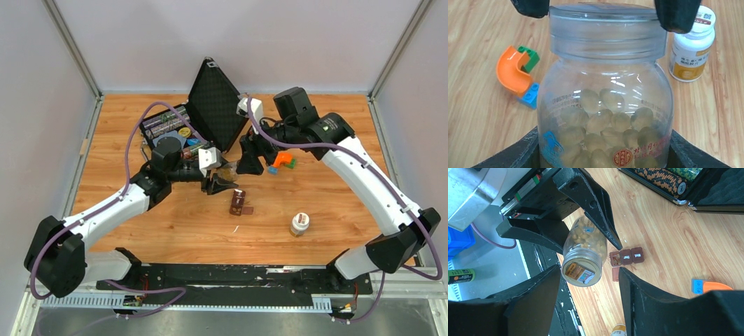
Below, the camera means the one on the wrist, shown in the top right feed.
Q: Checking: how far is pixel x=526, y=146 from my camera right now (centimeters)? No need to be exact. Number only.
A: 10
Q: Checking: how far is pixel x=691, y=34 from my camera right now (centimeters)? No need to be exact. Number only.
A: 33
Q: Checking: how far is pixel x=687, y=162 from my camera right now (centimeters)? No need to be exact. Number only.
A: 9
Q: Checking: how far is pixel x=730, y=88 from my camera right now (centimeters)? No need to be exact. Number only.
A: 39
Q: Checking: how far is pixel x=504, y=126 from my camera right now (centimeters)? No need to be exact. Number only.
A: 40
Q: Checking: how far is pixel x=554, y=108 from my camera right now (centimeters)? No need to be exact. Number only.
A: 9
